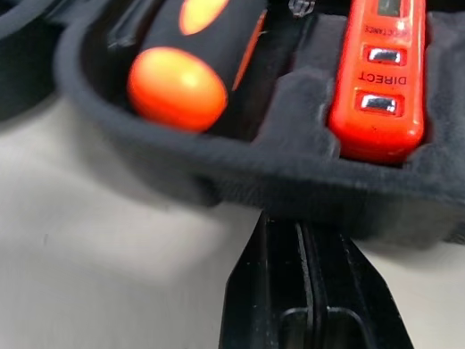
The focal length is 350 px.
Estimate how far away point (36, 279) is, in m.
0.09
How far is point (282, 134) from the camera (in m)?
0.08
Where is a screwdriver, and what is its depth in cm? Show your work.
Position in the image: (189, 65)
Edges: (152, 23), (246, 65)
Size in pixels = √((246 - 152)² + (65 - 23)²) = 103 px
Real size ≈ 2.7 cm
Distance = focal length · real size / size in pixels = 350 · 2.7 / 103 = 9.2 cm
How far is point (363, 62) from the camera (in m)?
0.09
